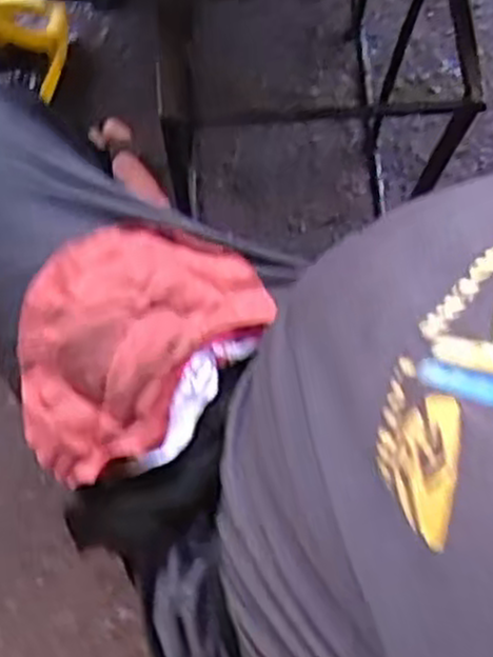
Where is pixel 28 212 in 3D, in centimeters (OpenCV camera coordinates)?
(-14.5, -7.8, 55.1)

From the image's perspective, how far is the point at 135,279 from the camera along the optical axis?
1.809 ft

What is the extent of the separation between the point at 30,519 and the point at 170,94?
52.4 centimetres

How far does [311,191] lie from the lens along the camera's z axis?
1078mm

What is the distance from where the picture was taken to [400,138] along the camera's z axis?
1070 mm

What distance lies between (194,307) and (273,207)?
543mm

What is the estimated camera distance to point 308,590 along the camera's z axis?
1.115ft

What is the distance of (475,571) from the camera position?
0.22 meters

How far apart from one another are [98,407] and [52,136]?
0.691 feet

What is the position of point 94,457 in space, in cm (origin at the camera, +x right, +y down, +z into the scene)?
(-9.0, 7.4, 51.1)

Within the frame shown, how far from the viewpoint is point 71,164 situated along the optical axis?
58.8 cm

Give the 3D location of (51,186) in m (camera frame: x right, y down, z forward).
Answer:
(-0.135, -0.098, 0.567)

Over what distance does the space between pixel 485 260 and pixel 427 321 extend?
0.03 m

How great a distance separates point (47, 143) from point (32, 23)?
22.31 inches

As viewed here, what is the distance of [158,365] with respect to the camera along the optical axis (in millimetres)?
529

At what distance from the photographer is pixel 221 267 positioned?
571mm

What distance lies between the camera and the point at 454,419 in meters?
0.24

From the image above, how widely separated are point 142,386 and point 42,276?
10.0cm
